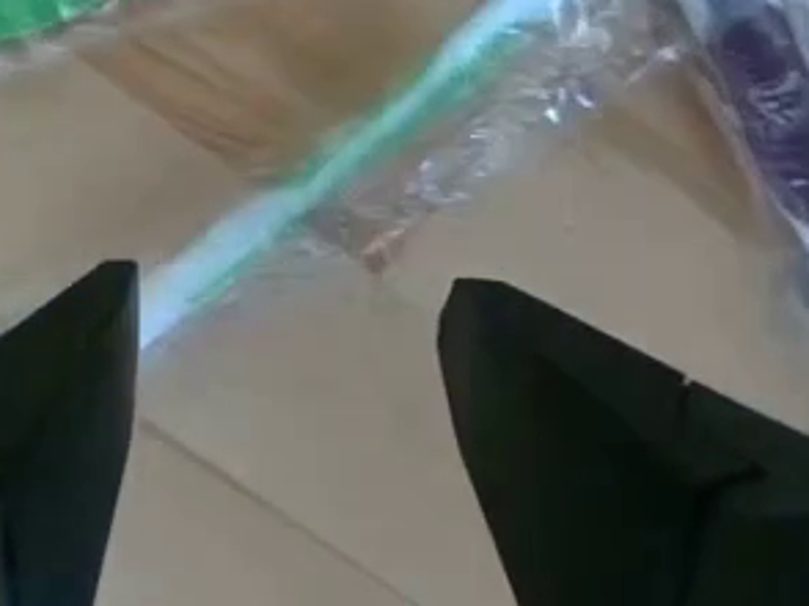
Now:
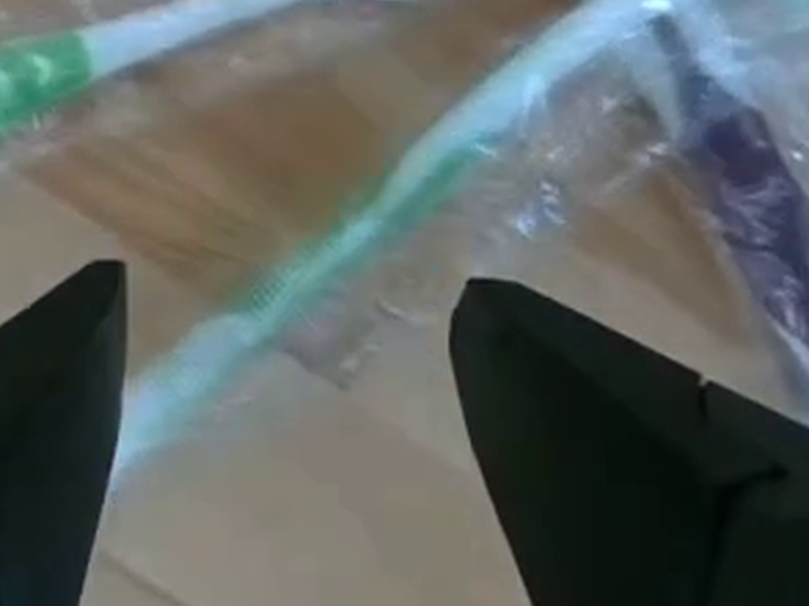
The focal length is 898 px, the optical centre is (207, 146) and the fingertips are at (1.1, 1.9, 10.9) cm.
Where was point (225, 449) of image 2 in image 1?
[261, 325]
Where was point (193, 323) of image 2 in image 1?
[234, 203]
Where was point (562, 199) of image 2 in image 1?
[586, 92]
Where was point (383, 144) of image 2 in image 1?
[420, 35]
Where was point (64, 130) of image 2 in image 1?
[123, 17]
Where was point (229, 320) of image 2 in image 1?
[266, 200]
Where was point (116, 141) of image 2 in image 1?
[169, 29]
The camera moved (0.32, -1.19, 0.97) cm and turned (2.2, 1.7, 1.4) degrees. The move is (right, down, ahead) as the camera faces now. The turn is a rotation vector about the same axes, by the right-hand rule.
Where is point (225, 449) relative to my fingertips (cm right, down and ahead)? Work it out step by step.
In image 1: (261, 325)
Lens distortion: small
Corrected for the turn = (261, 325) rotated by (-2.2, -1.7, -1.4) degrees = (239, 360)
Shift in y = 360 - 449 = -89 px
Pixels from centre = 360 - 146 = 214 px
Depth = (focal length * move down - pixels from centre * move ahead) / shift = (898 * (-1.19) - 214 * 0.97) / (-89) = (-1068.62 - 207.58) / (-89) = -1276.2 / (-89) = 14.3 cm
Right of the camera = (x - centre x) * depth / focal length = (225 - 207) * 14.3 / 898 = 0.3 cm
Down from the camera = (y - centre y) * depth / focal length = (449 - 146) * 14.3 / 898 = 4.8 cm
From the fingertips = (right, down, depth) - fingertips = (0.3, 4.8, 14.3) - (1.1, 1.9, 10.9) = (-0.8, 2.9, 3.4) cm
If I closed now, would that point be between the fingertips? no
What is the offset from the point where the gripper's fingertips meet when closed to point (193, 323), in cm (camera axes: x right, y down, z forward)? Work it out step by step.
In image 1: (234, 203)
Lens distortion: small
Corrected for the turn = (234, 203) rotated by (-2.2, -1.7, -1.4) degrees = (209, 237)
Shift in y = 237 - 323 = -86 px
Pixels from centre = 237 - 146 = 91 px
Depth = (focal length * move down - pixels from centre * move ahead) / shift = (898 * (-1.19) - 91 * 0.97) / (-86) = (-1068.62 - 88.27) / (-86) = -1156.89 / (-86) = 13.5 cm
Right of the camera = (x - centre x) * depth / focal length = (193 - 207) * 13.5 / 898 = -0.2 cm
Down from the camera = (y - centre y) * depth / focal length = (323 - 146) * 13.5 / 898 = 2.7 cm
From the fingertips = (right, down, depth) - fingertips = (-0.2, 2.7, 13.5) - (1.1, 1.9, 10.9) = (-1.3, 0.8, 2.6) cm
If I closed now, would that point be between the fingertips? no
